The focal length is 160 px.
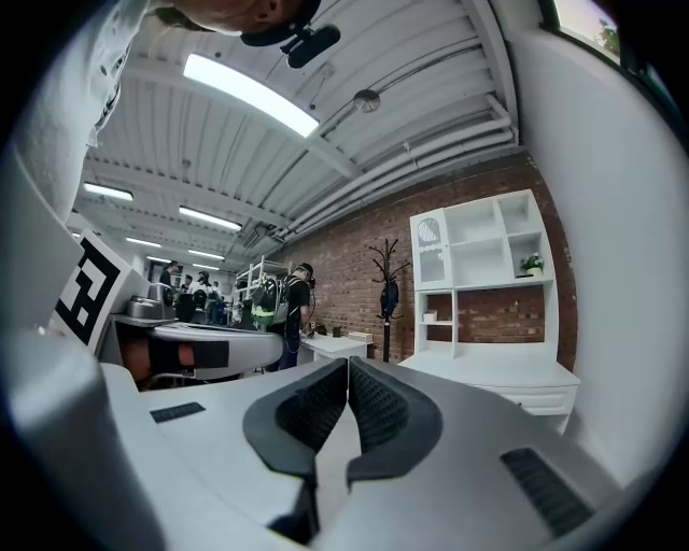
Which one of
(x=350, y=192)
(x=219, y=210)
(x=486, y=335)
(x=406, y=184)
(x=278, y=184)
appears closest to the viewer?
(x=486, y=335)

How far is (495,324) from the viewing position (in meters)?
1.017

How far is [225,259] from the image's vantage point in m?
4.700

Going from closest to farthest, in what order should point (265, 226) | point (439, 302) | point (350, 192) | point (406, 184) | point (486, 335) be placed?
point (486, 335) < point (439, 302) < point (406, 184) < point (350, 192) < point (265, 226)

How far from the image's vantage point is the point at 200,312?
2530 mm

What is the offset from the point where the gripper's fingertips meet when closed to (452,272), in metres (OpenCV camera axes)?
(0.782, -0.082, 0.961)

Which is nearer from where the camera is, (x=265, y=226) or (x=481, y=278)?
(x=481, y=278)

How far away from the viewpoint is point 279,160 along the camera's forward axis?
184.6 cm

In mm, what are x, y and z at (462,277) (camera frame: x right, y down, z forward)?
(985, 3, 1217)

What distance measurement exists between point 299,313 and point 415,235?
4.169 feet

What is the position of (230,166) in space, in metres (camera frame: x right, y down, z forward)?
(-1.683, -1.609, 1.798)

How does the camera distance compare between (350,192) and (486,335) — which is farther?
(350,192)

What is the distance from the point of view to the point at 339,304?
228.4cm

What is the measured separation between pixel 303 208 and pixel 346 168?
141.7cm

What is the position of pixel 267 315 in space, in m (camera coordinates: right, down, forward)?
(-0.692, 0.343, 1.320)

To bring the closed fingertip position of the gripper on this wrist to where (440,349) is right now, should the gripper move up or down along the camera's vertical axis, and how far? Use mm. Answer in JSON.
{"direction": "down", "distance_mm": 569}

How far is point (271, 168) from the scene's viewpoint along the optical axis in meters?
1.963

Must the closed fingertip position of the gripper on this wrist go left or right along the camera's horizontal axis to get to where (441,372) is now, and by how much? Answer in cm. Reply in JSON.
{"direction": "right", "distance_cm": 54.6}

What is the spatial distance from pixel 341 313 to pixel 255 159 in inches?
97.00

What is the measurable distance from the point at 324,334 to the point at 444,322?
1507 millimetres

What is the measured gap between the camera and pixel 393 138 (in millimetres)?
1502

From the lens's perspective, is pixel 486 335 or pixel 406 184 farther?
pixel 406 184

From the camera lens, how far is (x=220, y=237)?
3911 millimetres

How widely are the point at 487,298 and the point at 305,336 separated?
1.955 metres

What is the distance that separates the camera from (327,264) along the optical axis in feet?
8.568

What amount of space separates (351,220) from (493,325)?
85.56 inches

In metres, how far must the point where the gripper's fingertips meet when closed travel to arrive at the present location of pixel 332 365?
0.011
